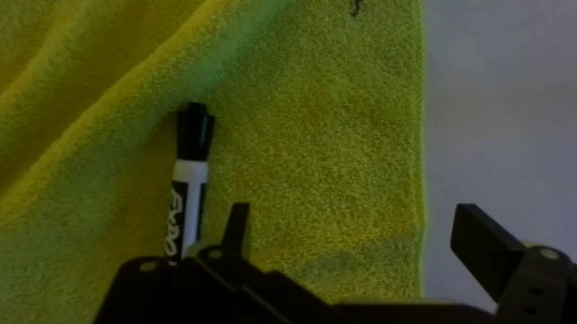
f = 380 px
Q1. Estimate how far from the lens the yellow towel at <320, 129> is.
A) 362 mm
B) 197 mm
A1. B

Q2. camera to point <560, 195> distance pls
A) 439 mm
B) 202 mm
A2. B

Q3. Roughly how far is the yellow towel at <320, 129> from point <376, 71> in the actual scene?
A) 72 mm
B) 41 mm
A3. B

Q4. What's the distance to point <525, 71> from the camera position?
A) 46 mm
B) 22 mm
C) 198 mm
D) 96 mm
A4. C

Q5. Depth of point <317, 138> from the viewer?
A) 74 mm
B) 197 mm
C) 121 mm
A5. B

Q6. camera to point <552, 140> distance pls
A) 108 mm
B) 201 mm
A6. B

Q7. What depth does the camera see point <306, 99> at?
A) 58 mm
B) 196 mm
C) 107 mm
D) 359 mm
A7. B

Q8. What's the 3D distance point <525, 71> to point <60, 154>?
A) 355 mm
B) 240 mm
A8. B

